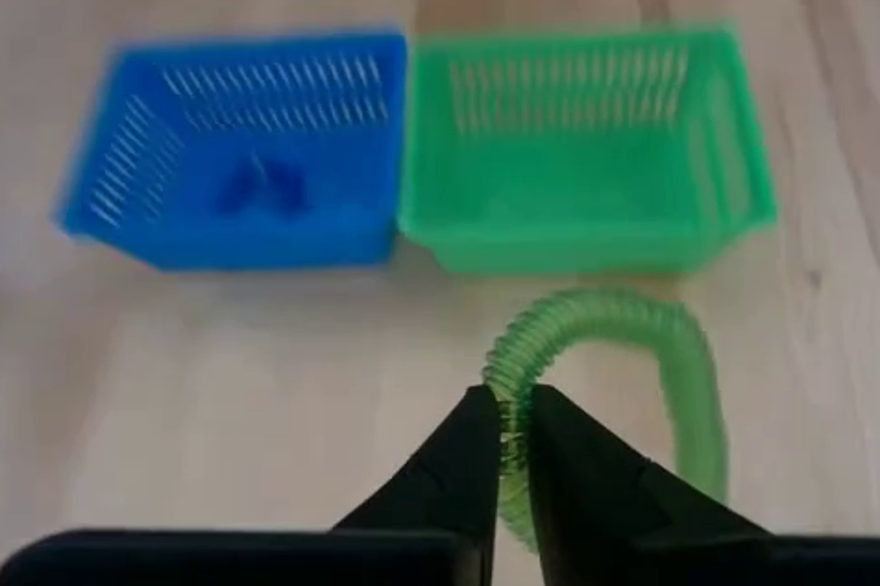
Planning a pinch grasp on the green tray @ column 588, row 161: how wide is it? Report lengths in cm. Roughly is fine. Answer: 15 centimeters.
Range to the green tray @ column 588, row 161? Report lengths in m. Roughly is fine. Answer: 0.32 meters.
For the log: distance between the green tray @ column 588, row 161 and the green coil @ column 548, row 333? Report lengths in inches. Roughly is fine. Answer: 9 inches.
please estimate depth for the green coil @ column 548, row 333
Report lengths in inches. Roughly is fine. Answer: 4 inches.
